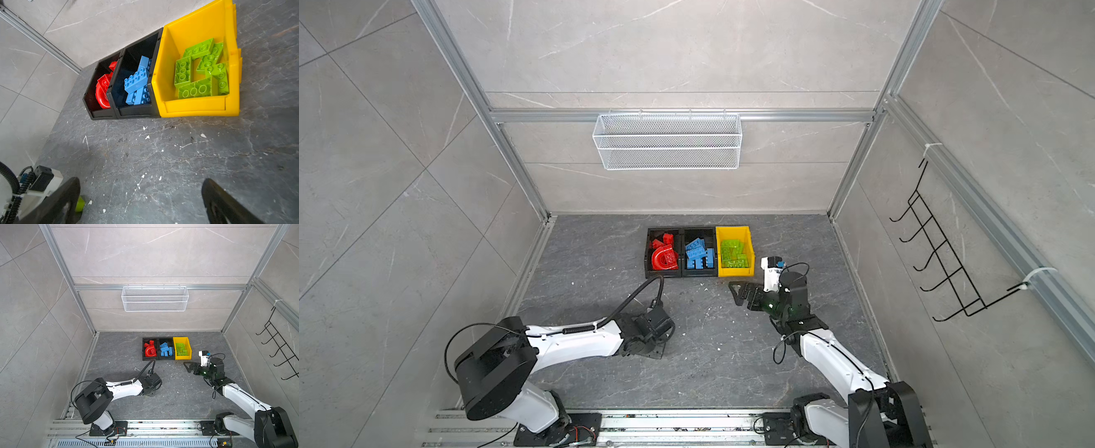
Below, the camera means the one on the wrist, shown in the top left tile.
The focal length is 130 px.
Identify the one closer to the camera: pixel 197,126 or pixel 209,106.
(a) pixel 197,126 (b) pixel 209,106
(b)
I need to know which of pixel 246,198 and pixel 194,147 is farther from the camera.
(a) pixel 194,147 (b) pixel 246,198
(a)
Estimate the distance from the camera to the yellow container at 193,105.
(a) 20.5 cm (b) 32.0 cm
(a)
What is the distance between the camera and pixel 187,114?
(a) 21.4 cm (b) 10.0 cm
(a)
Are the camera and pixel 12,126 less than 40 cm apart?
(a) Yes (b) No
(b)
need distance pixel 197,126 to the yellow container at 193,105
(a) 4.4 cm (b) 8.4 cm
(a)
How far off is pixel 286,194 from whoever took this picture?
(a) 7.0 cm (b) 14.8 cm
(b)
